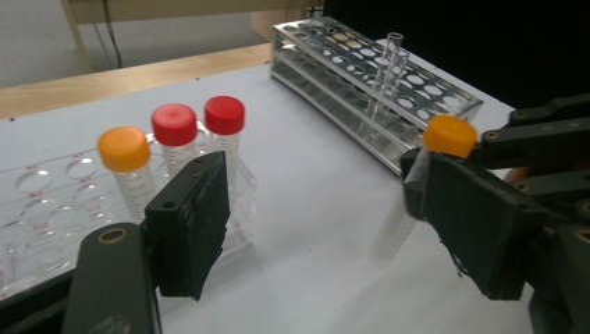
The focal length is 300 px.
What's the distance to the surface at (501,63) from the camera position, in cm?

91.5 cm

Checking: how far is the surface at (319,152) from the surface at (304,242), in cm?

11.6 cm

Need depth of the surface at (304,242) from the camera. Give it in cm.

25.1 cm

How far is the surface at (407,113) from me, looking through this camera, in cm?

28.0 cm

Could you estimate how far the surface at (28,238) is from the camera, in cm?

15.1 cm

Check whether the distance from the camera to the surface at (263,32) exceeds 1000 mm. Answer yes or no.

yes

